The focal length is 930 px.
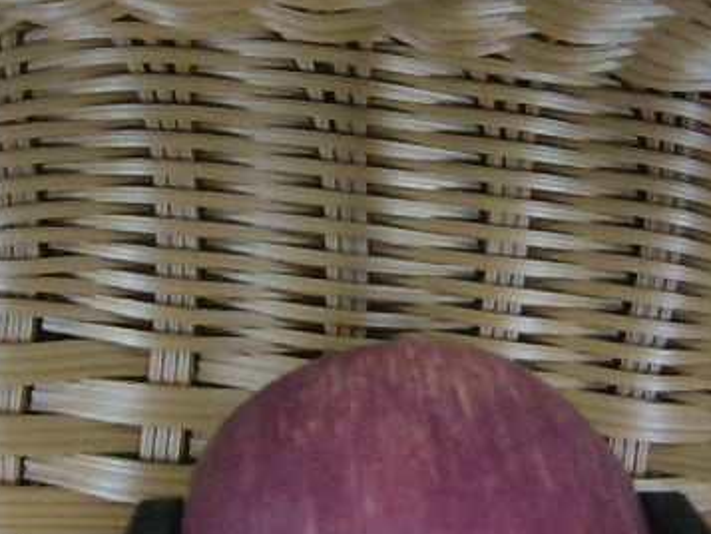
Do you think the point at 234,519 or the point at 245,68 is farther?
the point at 245,68

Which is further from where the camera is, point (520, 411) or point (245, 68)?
point (245, 68)

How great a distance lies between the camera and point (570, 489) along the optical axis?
134 mm

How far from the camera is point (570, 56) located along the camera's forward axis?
0.547 ft

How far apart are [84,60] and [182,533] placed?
84 mm

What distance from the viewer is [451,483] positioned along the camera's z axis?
5.08 inches

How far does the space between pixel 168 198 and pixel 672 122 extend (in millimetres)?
98

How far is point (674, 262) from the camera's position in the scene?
182 millimetres

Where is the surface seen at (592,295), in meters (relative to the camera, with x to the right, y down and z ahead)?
(0.046, 0.006, 0.182)

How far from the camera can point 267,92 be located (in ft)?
0.560

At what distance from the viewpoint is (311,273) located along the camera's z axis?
0.585 ft

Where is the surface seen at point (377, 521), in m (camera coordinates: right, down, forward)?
(0.003, 0.034, 0.127)

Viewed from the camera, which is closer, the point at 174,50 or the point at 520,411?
the point at 520,411

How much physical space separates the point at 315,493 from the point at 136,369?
6.2cm

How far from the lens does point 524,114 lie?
17.5cm

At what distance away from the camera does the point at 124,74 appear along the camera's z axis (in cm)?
16.7

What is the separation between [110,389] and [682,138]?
0.392 feet

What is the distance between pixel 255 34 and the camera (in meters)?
0.168

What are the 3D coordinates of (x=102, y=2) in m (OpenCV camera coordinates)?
(-0.044, -0.046, 0.156)

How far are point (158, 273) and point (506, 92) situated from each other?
0.074 metres

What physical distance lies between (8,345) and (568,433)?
103 mm
